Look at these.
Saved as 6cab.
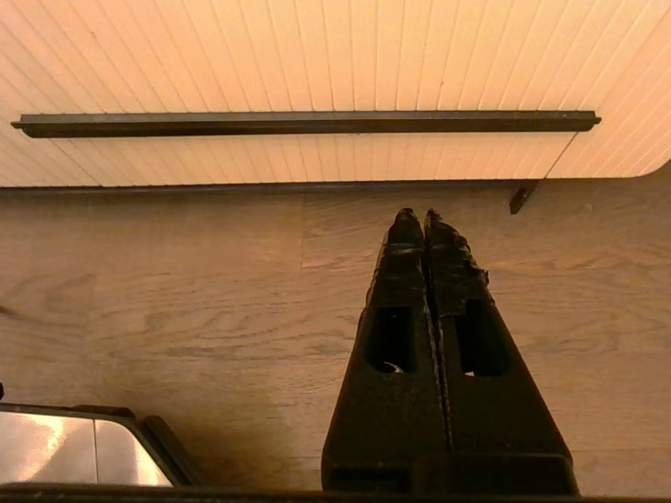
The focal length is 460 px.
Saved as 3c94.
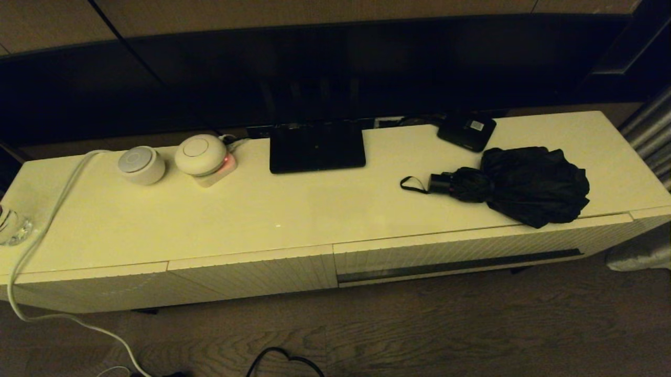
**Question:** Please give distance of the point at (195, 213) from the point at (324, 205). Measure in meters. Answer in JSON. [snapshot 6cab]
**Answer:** {"result_m": 0.229}

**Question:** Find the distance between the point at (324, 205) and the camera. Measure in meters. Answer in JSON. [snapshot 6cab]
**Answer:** {"result_m": 0.831}

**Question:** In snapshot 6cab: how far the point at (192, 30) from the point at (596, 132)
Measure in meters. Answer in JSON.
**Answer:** {"result_m": 0.452}

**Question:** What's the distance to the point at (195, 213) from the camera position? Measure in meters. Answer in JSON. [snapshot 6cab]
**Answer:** {"result_m": 0.850}

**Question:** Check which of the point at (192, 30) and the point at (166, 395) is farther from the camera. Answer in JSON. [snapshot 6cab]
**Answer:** {"result": "point at (166, 395)"}

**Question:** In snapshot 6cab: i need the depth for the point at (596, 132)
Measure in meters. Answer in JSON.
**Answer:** {"result_m": 0.524}

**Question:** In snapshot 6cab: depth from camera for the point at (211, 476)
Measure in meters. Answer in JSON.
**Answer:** {"result_m": 0.675}

